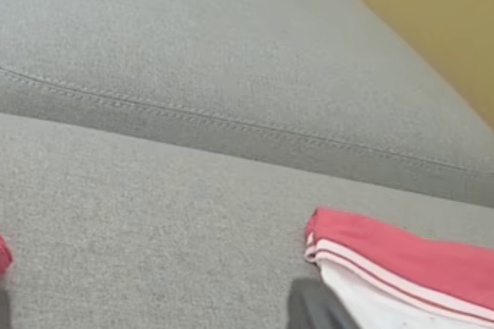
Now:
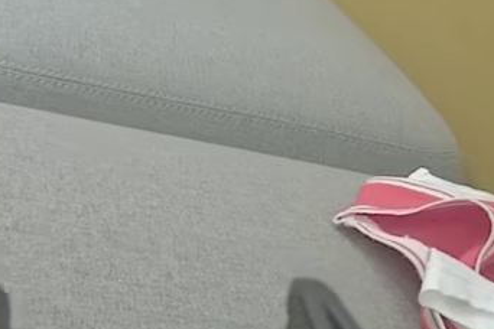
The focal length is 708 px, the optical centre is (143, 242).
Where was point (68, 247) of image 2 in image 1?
[143, 269]
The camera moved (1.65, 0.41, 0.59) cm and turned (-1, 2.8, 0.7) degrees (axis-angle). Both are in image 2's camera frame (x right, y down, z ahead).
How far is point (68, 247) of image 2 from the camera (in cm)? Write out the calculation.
Match in image 1: (143, 269)
Lens distortion: small
Without the rotation = (143, 269) rotated by (1, -2.8, -0.7) degrees = (109, 257)
Parallax in x = 109 - 68 = 41 px
Pixels from centre = 109 - 143 = -34 px
Depth = (focal length * move right - pixels from centre * move ahead) / parallax = (708 * 1.65 - (-34) * 0.59) / 41 = (1168.2 - (-20.06)) / 41 = 1188.26 / 41 = 29.0 cm
